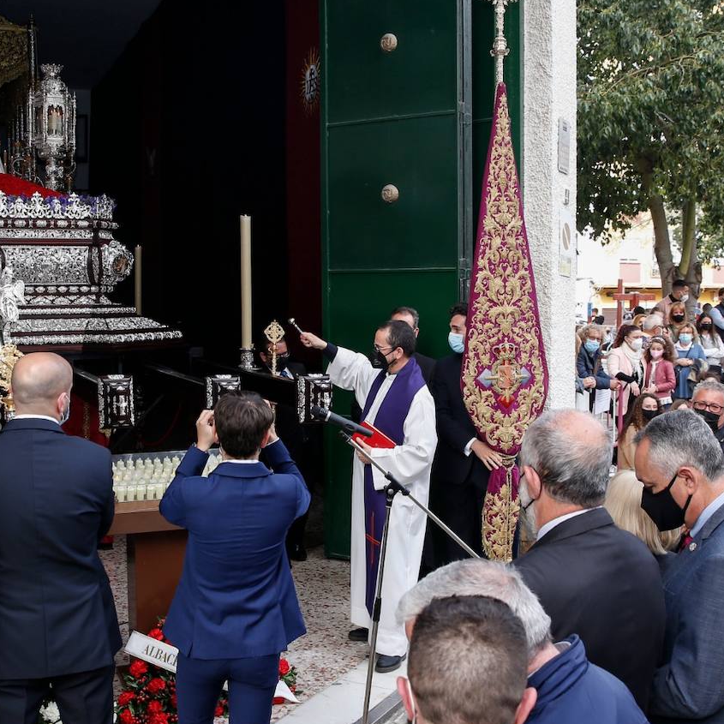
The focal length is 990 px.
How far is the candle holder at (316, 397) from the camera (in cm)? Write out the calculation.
Edges: (314, 374), (314, 423)
Actual size ≈ 24.3 cm
Apparent size = 423 - 374 = 49 px
Depth = focal length × actual size / apparent size = 990 × 24.3 / 49 = 491.0 cm
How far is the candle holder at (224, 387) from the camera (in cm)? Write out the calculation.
Edges: (213, 375), (213, 408)
Actual size ≈ 16.5 cm
Apparent size = 408 - 375 = 33 px
Depth = focal length × actual size / apparent size = 990 × 16.5 / 33 = 495.0 cm
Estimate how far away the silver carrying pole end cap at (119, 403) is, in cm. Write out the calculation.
Edges: (114, 374), (116, 430)
Actual size ≈ 25.2 cm
Apparent size = √((116 - 114)² + (430 - 374)²) = 56 px
Depth = focal length × actual size / apparent size = 990 × 25.2 / 56 = 445.5 cm
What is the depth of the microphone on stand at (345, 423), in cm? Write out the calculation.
Edges: (309, 409), (372, 435)
Actual size ≈ 22.1 cm
Apparent size = √((372 - 309)² + (435 - 409)²) = 68 px
Depth = focal length × actual size / apparent size = 990 × 22.1 / 68 = 321.8 cm
